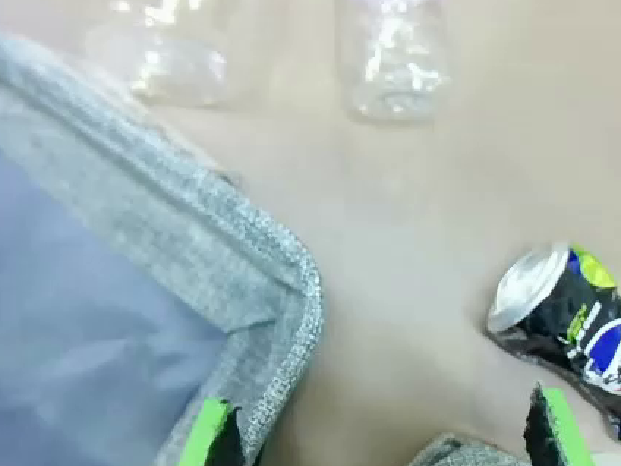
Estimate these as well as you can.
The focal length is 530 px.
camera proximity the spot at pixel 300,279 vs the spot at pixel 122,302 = spot at pixel 300,279
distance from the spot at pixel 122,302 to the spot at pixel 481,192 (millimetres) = 195
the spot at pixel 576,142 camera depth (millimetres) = 285
